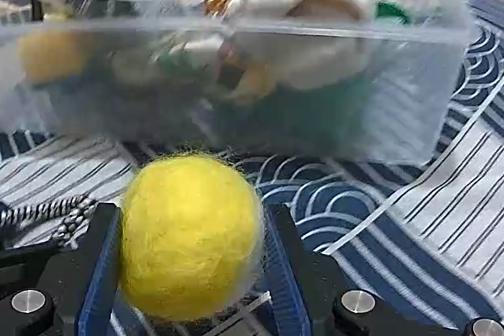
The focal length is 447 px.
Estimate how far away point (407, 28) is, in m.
0.143
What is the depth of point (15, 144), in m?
0.247
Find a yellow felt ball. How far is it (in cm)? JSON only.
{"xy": [191, 235], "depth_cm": 10.2}
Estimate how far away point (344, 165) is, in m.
0.191
